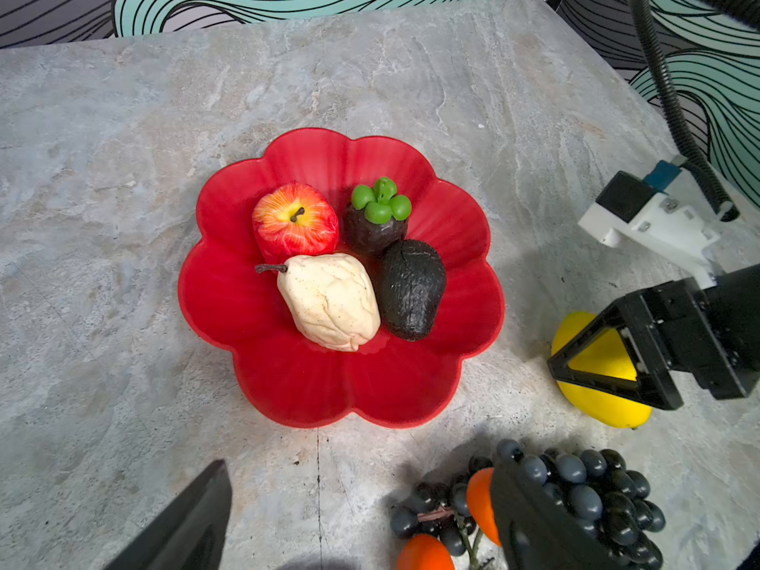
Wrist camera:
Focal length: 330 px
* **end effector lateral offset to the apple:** Left 5 cm.
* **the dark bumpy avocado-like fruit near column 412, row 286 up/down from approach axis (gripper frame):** Down 3 cm.
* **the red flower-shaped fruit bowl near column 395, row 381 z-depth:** 25 cm.
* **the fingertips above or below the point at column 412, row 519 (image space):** Above.
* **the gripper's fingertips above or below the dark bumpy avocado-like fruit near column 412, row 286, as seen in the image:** Below.
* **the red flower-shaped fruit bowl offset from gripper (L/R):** Right 3 cm.
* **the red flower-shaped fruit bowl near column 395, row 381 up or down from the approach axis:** Down.
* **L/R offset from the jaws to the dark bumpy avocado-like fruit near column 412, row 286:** Right 4 cm.
